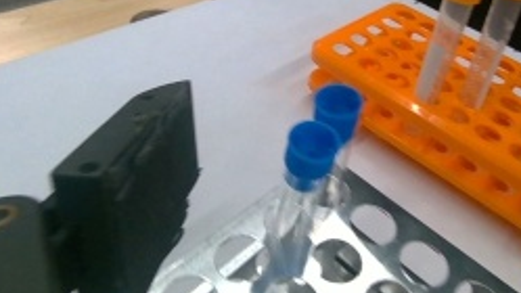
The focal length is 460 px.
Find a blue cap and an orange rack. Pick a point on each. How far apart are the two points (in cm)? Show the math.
Blue cap: pixel (337, 101), depth ≈ 15.2 cm
Orange rack: pixel (471, 145), depth ≈ 26.9 cm
Offset in the image plane ≈ 8.8 cm
Depth offset = 26.9 − 15.2 = 11.7 cm
Straight-line distance = √(offset in the image plane² + depth offset²) = √(8.8² + 11.7²) = 14.6 cm
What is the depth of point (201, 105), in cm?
32.2
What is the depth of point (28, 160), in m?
0.26
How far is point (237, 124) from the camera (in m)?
0.32
